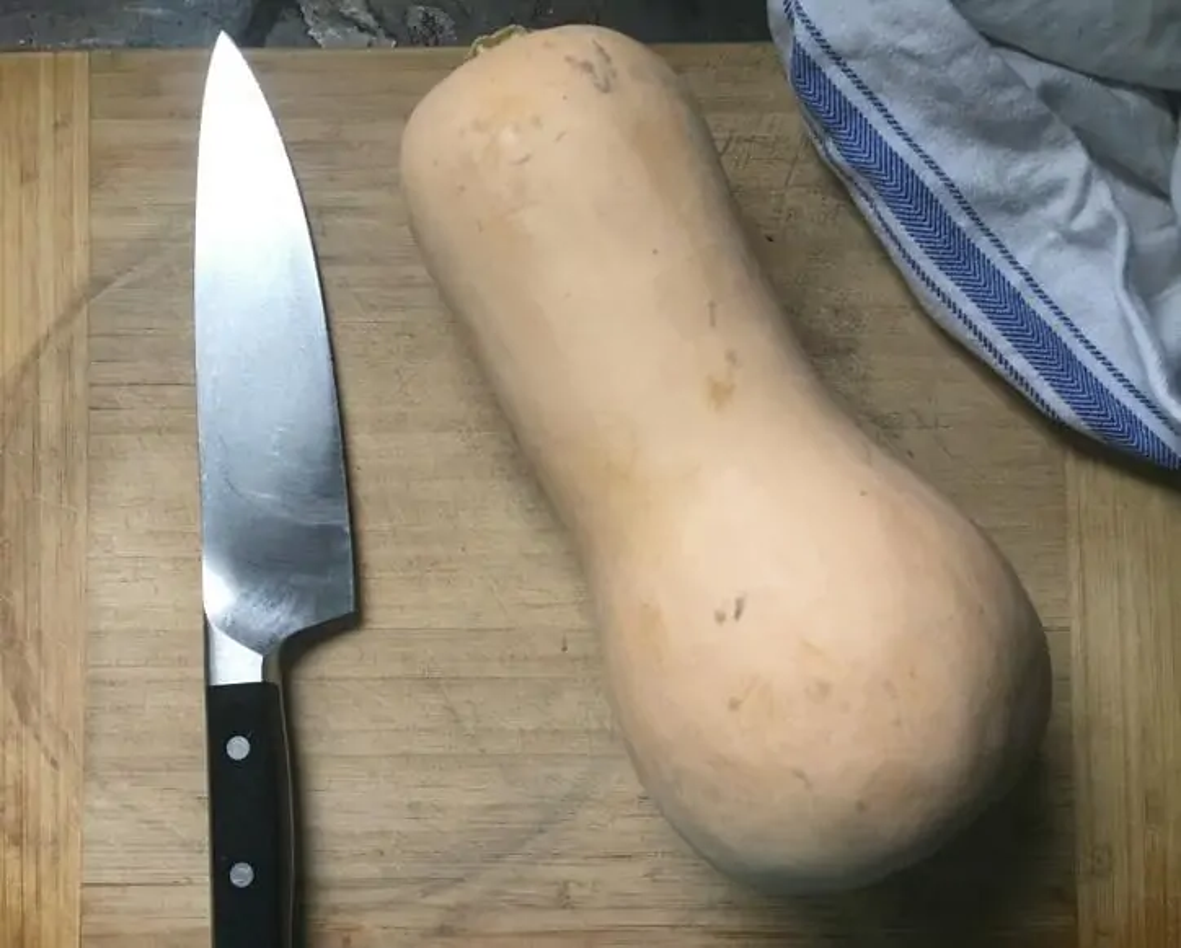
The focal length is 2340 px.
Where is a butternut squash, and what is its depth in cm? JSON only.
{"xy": [715, 477], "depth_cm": 71.0}
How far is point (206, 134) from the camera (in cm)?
80.5
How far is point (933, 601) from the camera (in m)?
0.690
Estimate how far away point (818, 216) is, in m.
0.827
